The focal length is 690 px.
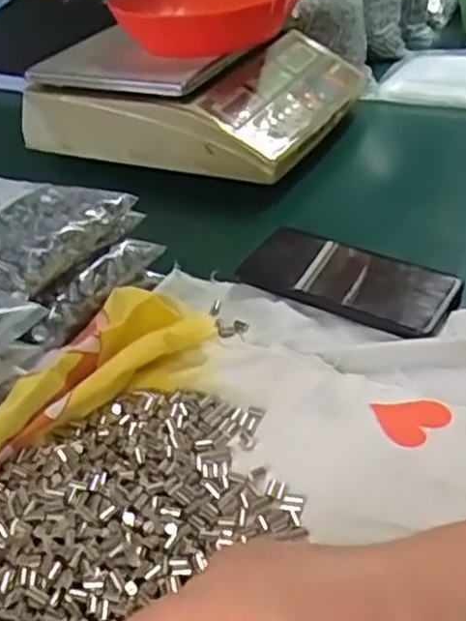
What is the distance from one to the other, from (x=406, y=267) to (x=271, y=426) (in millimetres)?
187

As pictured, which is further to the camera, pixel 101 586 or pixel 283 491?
pixel 283 491

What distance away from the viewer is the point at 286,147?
692 mm

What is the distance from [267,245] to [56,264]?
0.184 metres

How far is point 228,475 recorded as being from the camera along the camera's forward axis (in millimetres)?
411

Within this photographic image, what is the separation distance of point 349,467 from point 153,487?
0.379 feet

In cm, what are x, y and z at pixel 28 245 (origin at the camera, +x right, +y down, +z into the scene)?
(-13.8, -4.4, 46.5)

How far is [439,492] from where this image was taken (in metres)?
0.387

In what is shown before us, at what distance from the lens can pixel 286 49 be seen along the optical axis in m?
0.798

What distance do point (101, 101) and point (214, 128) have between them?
13.3cm

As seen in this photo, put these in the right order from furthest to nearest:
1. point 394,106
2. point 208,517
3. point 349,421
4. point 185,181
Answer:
1. point 394,106
2. point 185,181
3. point 349,421
4. point 208,517

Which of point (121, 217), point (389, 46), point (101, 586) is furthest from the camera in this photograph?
point (389, 46)

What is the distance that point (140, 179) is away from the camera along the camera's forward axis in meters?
0.754

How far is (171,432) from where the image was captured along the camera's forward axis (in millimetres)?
432

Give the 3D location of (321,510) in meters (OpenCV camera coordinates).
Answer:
(0.049, 0.110, 0.383)

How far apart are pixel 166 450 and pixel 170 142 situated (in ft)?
1.238

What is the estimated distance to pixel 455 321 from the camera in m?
0.499

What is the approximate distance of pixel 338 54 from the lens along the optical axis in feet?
2.834

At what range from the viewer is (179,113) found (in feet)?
2.227

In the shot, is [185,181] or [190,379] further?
[185,181]

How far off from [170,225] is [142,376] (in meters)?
0.331

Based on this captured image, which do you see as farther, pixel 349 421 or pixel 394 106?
pixel 394 106

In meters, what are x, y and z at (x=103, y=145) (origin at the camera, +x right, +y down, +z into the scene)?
(-0.138, -0.176, 0.740)
